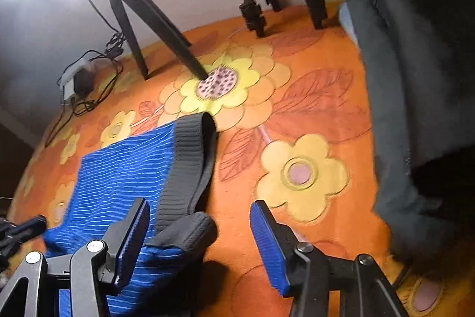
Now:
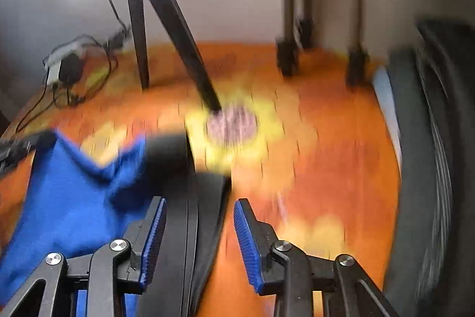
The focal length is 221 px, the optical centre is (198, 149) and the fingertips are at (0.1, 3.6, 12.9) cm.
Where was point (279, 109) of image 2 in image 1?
[256, 60]
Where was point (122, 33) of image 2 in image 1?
[118, 39]
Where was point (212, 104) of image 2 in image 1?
[199, 72]
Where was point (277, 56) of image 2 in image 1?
[246, 19]
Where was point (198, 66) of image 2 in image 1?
[181, 47]
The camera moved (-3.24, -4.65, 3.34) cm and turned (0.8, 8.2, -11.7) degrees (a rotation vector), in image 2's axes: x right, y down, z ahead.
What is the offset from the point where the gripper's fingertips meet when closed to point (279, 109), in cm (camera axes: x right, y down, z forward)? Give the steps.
Match in image 1: (256, 60)
Lens distortion: small
Corrected for the turn = (256, 60) rotated by (-0.8, -8.2, 11.7) degrees = (239, 76)
Disparity in x = 239 - 279 = -40 px
Pixels from centre = 239 - 198 = 41 px
Depth = (focal length * move right - pixels from centre * move ahead) / disparity = (221 * (-3.24) - 41 * 3.34) / (-40) = (-716.04 - 136.94) / (-40) = -852.98 / (-40) = 21.3 cm
Right of the camera ~ 8.3 cm
Down from the camera ~ -4.1 cm
From the fingertips = (right, down, depth) - fingertips = (8.3, -4.1, 21.3) - (0.1, 3.6, 12.9) = (8.2, -7.7, 8.4) cm
Between the fingers? no
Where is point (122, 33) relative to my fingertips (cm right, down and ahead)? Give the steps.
Match in image 1: (118, 39)
Lens distortion: too large to triangulate
Estimated depth ~ 26.4 cm
Right of the camera ~ -10.6 cm
Down from the camera ~ -16.1 cm
From the fingertips = (right, down, depth) - fingertips = (-10.6, -16.1, 26.4) - (0.1, 3.6, 12.9) = (-10.7, -19.7, 13.5) cm
Between the fingers? no
